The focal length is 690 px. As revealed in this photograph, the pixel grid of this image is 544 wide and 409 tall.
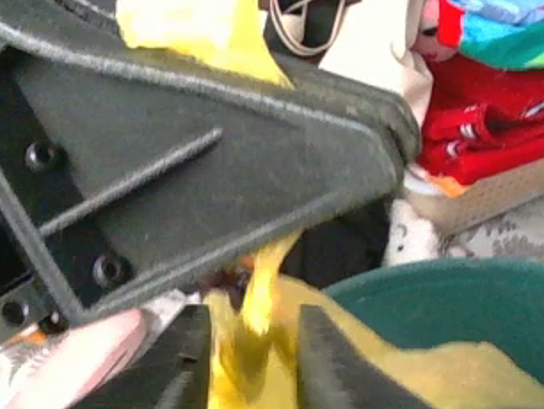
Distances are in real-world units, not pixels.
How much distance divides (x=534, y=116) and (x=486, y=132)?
6.5 cm

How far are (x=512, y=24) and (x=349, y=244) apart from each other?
24.5 centimetres

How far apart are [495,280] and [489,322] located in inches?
1.09

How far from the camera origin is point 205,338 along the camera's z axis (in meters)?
0.123

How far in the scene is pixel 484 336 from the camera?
0.343m

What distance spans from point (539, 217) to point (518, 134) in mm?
134

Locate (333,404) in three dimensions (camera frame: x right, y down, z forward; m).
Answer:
(0.008, 0.026, 0.089)

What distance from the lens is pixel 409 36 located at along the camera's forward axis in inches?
24.88

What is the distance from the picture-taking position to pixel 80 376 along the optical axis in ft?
2.006

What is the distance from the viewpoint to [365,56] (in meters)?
0.622

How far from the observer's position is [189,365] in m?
0.106

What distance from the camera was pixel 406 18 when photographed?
610 mm

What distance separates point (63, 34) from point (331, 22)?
0.594 m

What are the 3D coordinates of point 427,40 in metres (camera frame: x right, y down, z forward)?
(0.152, -0.161, 0.691)

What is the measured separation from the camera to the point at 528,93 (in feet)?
2.099

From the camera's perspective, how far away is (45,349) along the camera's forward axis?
67.7cm

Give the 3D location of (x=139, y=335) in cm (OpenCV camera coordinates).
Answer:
(-12.8, 12.6, 66.0)
